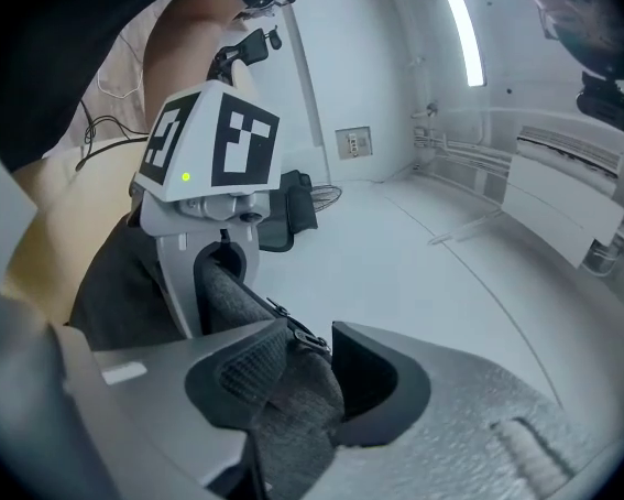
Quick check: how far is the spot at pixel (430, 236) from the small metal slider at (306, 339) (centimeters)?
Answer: 142.2 cm
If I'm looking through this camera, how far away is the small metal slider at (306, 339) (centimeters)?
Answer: 12.5 cm
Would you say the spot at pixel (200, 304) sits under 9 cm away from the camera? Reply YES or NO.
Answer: NO
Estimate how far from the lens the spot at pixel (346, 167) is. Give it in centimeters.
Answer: 229.6 cm
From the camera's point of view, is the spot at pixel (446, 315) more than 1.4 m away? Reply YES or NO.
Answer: NO
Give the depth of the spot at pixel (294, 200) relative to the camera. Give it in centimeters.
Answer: 96.8 cm
